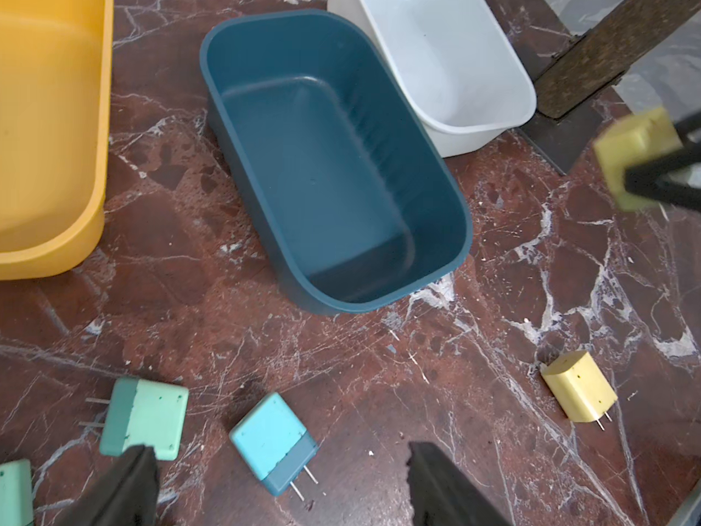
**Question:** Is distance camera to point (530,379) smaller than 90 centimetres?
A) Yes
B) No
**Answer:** A

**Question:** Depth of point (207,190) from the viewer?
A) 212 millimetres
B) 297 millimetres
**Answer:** B

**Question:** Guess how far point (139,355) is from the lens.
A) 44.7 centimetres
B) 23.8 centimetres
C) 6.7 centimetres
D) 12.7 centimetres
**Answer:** B

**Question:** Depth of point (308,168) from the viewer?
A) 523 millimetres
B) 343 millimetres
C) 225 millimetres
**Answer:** B

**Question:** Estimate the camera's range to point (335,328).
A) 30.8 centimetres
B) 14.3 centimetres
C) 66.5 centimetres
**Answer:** A

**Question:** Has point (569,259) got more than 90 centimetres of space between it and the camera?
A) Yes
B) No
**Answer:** B

